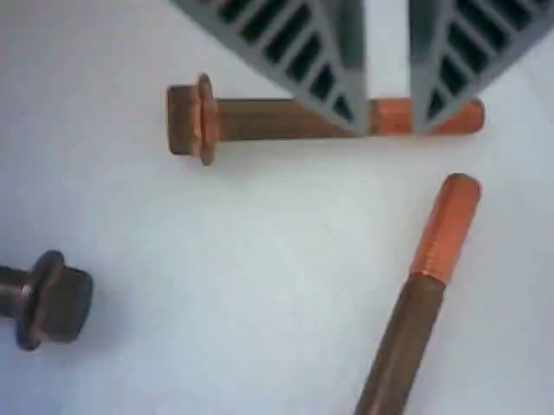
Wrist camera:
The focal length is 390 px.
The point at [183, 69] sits 6.9 inches from the camera.
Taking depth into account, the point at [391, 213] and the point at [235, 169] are 3.0 inches apart.
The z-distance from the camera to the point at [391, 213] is 7.3 inches.
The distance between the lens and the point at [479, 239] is 7.3 inches.
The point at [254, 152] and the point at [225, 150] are 0.5 inches apart.
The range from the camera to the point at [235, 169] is 7.2 inches.
